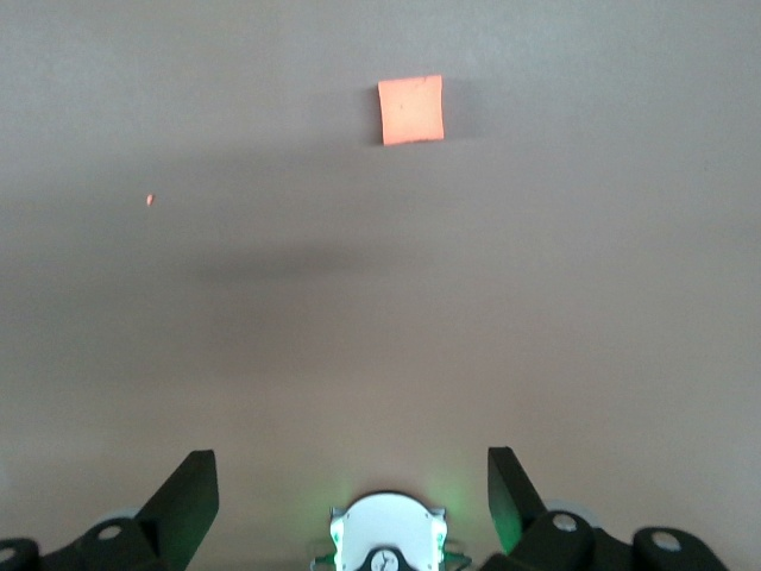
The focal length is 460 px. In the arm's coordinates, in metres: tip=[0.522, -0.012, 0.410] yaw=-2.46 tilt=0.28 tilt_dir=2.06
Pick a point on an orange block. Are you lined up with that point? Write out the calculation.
Orange block: at (410, 101)
Where the gripper would land: (389, 204)
Error right in the picture ≈ 0.024 m
Error up in the picture ≈ 0.115 m
Picture right, in the arm's axes = (cos(yaw), sin(yaw)) = (cos(-2.46), sin(-2.46)) = (-0.777, -0.630)
Picture up, in the arm's axes = (-sin(yaw), cos(yaw)) = (0.630, -0.777)
Move = error right × picture right + error up × picture up = 0.024 × (-0.777, -0.630) + 0.115 × (0.630, -0.777) = (0.054, -0.104) m
Goal = tip + move = (0.522, -0.012) + (0.054, -0.104) = (0.576, -0.116) m
Distance to move = √(0.054² + (-0.104)²) = 0.117 m
Lined up (within 0.02 m)? 0.117 ≥ 0.02, so no
